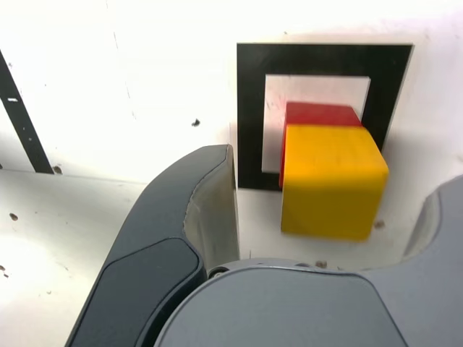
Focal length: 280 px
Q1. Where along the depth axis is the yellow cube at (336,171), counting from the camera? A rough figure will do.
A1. 11 cm

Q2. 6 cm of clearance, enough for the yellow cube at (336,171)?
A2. yes

